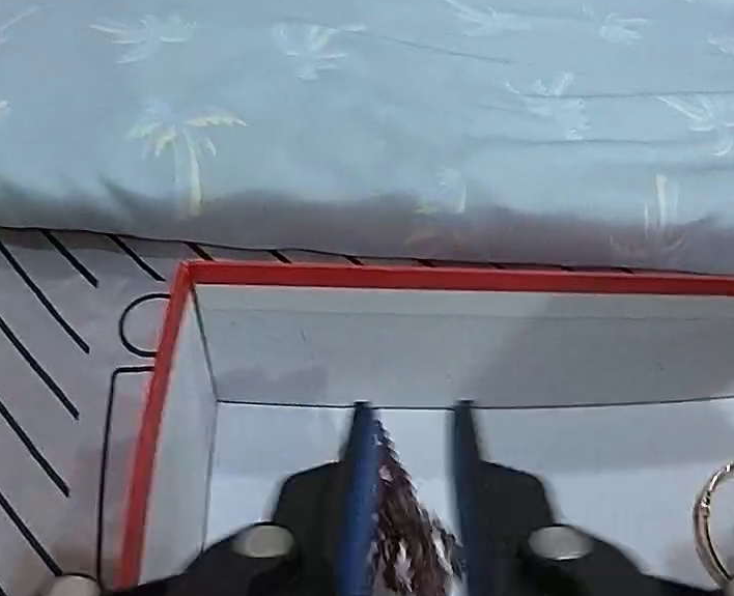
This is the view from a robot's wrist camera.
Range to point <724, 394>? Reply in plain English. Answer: The depth is 0.207 metres.
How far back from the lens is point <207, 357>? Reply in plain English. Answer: Roughly 0.176 metres.
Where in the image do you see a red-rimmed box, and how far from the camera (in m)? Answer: <164, 410>, 0.129 metres
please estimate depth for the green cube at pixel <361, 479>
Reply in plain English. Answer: The camera can't see the green cube from here.
